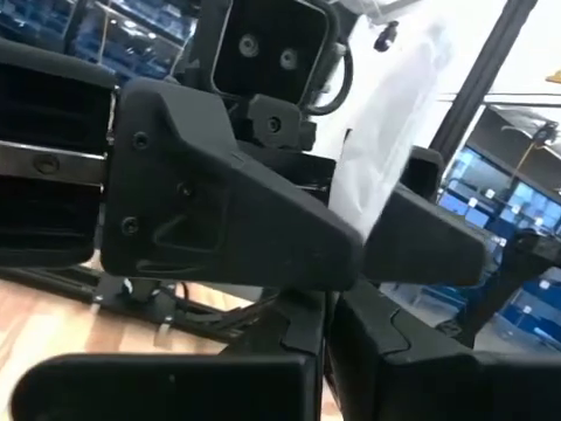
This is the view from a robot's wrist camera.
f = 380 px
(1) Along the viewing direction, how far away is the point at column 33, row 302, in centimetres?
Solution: 52.6 centimetres, roughly.
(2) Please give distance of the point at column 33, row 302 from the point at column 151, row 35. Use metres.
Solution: Best guess: 4.058 metres.
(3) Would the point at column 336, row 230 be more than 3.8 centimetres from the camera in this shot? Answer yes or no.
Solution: yes
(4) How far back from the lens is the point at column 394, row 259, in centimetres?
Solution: Maybe 10.6 centimetres.
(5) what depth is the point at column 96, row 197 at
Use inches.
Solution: The camera is 4.9 inches from the point at column 96, row 197.
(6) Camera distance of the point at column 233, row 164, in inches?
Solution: 3.6 inches from the camera.
